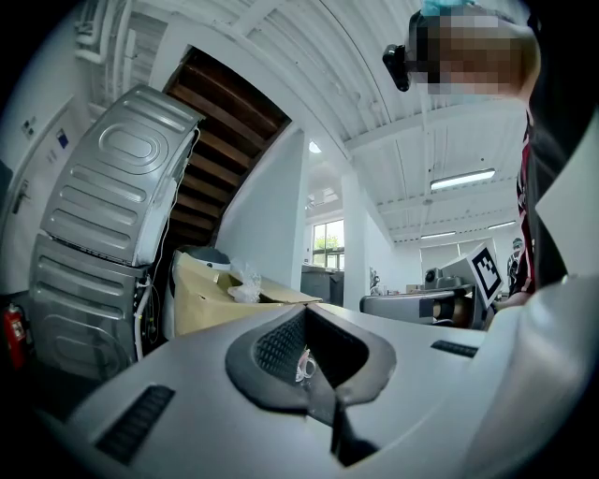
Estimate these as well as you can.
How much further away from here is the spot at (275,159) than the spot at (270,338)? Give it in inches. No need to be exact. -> approximately 60 inches
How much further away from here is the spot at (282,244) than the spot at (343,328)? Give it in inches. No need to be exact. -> approximately 39 inches
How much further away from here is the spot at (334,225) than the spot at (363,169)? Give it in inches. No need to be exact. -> approximately 48 inches
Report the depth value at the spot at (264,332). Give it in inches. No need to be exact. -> approximately 3 inches
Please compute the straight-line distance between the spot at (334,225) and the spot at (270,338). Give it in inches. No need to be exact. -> approximately 134 inches
